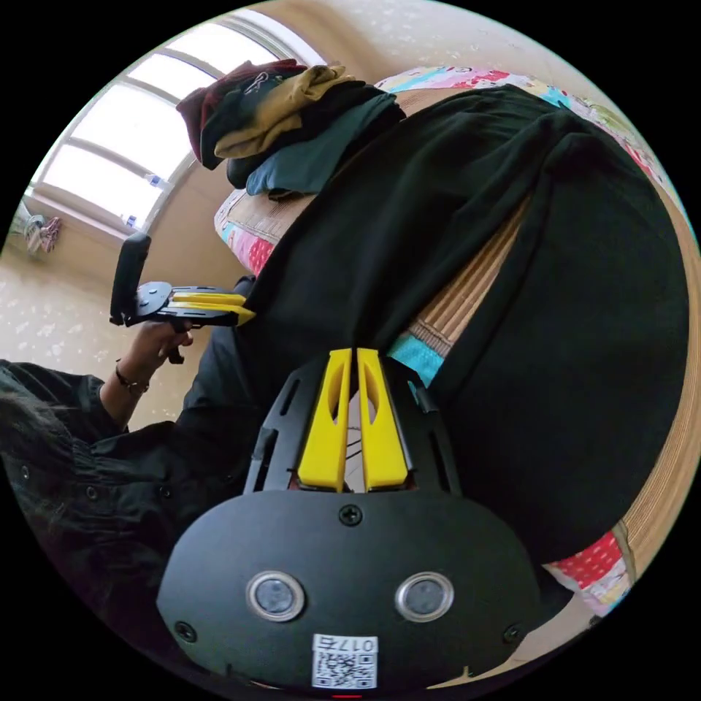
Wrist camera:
**The spot at pixel (197,223) is how far from the camera? I need it in cm. Round it. Just the number.**
93

**What's the depth to the spot at pixel (245,251)? I need it in cm. Round it. Just the number.**
40

**I need to know: is the spot at pixel (277,518) nearer the camera than the spot at pixel (218,375) is? (Y/N)**
Y

